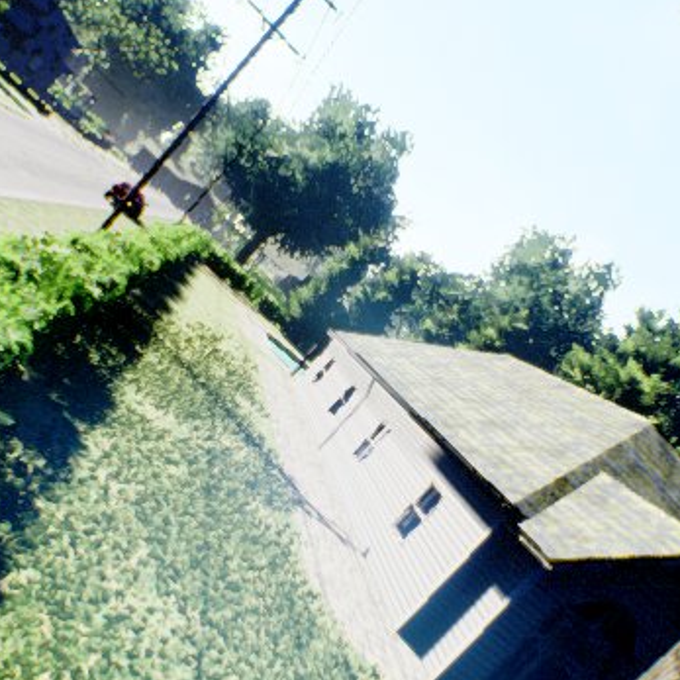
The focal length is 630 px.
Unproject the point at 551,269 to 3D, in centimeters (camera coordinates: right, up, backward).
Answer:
(2113, 676, -6295)

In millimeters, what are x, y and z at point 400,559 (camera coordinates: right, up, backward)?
(1376, -4958, -13626)

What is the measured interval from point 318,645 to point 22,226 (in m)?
13.5

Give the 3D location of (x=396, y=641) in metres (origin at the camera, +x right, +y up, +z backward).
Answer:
(1.11, -5.84, -11.55)

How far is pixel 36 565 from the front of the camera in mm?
5957

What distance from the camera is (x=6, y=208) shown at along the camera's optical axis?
683 inches

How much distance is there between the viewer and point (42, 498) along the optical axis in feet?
23.0

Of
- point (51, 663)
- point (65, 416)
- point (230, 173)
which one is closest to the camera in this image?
point (51, 663)

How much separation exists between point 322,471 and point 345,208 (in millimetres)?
56280

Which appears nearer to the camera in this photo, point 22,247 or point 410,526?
point 22,247

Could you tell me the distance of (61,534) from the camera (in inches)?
260

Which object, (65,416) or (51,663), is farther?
(65,416)

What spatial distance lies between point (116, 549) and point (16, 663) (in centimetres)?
247

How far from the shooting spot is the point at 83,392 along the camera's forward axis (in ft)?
34.4

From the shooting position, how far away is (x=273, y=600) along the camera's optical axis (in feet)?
29.6

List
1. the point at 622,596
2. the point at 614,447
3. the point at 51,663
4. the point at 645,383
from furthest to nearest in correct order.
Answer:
1. the point at 645,383
2. the point at 614,447
3. the point at 622,596
4. the point at 51,663

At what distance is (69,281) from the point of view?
8.42m

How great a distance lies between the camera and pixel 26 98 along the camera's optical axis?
58.2m

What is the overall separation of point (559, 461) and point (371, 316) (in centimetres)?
4156

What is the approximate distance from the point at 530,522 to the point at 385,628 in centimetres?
349

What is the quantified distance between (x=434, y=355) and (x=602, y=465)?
40.4ft

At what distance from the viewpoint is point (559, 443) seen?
1556 cm

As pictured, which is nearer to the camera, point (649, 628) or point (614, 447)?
point (649, 628)
